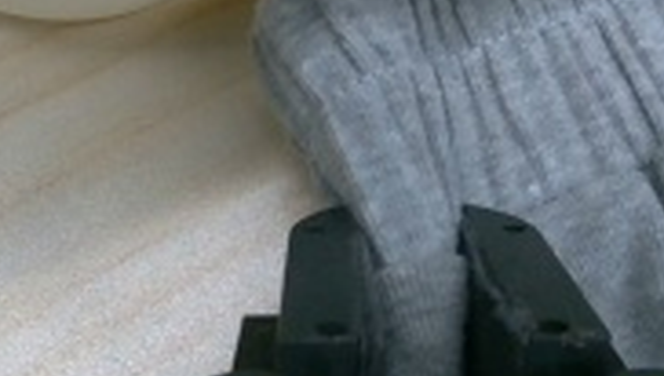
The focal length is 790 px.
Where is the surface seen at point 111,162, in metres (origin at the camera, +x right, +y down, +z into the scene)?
(-0.033, -0.004, 0.119)

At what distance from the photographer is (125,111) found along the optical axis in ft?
0.401

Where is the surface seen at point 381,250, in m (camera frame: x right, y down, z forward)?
(0.006, 0.007, 0.095)

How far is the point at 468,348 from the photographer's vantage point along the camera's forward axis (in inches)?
3.53

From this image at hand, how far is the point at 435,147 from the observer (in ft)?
0.345

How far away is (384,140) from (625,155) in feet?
0.115

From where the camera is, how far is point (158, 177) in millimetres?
119

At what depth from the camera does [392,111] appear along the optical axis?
0.105 m

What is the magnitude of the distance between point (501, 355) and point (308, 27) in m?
0.053

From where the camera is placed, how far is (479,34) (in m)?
0.117

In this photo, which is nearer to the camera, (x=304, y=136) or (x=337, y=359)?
(x=337, y=359)

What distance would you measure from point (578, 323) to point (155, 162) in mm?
69

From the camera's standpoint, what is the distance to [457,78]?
0.369 ft

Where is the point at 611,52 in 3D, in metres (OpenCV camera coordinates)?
(0.042, -0.020, 0.119)

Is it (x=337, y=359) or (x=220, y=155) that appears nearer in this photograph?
(x=337, y=359)

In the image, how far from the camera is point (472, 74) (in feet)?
0.372

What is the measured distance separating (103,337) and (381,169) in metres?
0.046

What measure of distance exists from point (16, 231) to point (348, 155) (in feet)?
0.167

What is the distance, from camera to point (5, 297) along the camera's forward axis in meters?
0.111

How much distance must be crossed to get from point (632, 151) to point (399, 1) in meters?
0.039
